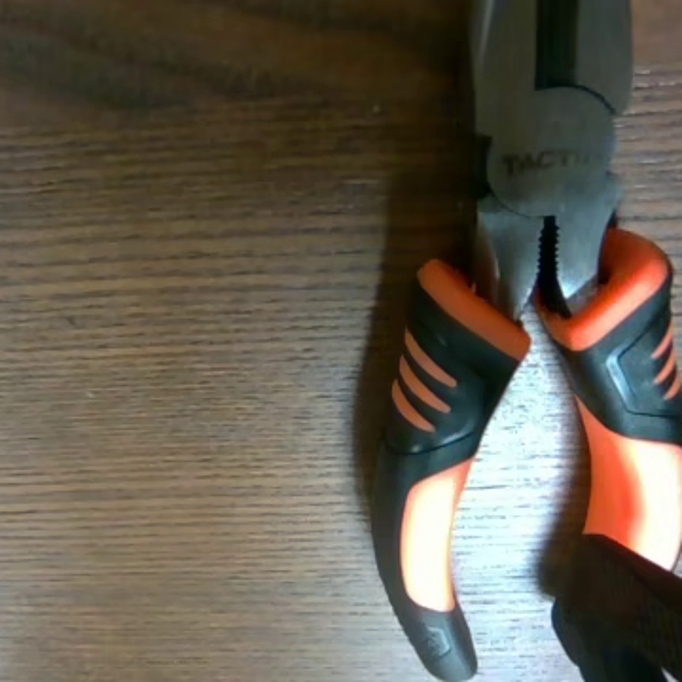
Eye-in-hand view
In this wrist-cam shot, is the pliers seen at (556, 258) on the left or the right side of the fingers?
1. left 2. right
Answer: 2
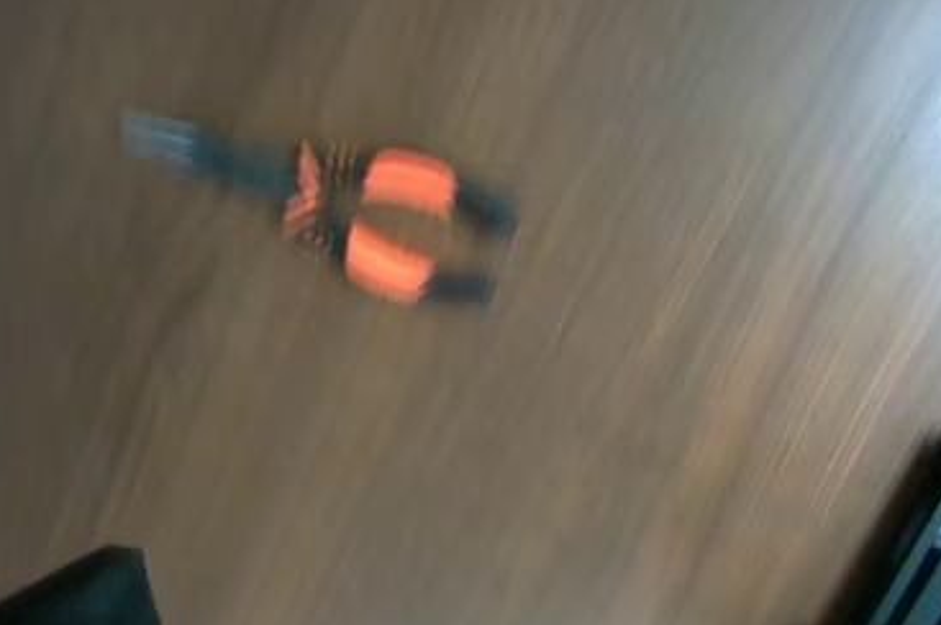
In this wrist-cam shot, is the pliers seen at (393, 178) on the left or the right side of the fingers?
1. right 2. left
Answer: 2
